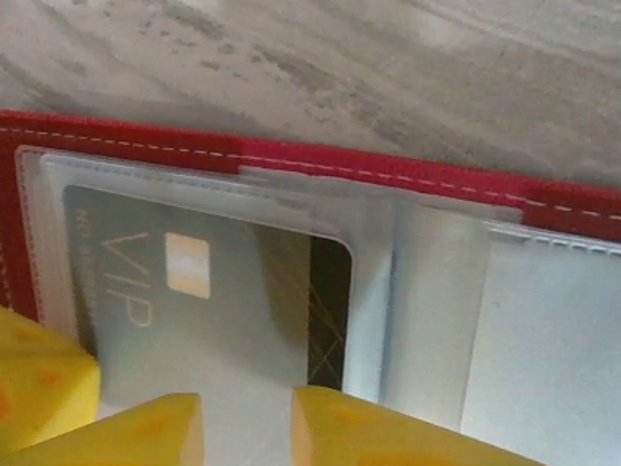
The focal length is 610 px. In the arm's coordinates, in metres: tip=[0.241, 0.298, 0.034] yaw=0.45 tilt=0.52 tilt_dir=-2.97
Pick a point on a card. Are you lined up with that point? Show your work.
Card: at (192, 312)
Spot straight below the gripper: (275, 383)
Gap right in the image ≈ -0.015 m
Gap up in the image ≈ 0.010 m
Image right, in the arm's axes = (cos(yaw), sin(yaw)) = (cos(0.45), sin(0.45)) = (0.900, 0.435)
Image up, in the arm's axes = (-sin(yaw), cos(yaw)) = (-0.435, 0.900)
Move = gap right × image right + gap up × image up = -0.015 × (0.900, 0.435) + 0.010 × (-0.435, 0.900) = (-0.018, 0.002) m
Goal = tip + move = (0.241, 0.298) + (-0.018, 0.002) = (0.223, 0.300) m
Distance to move = √((-0.018)² + 0.002²) = 0.018 m
Lined up (within 0.02 m)? 0.018 < 0.02, so yes
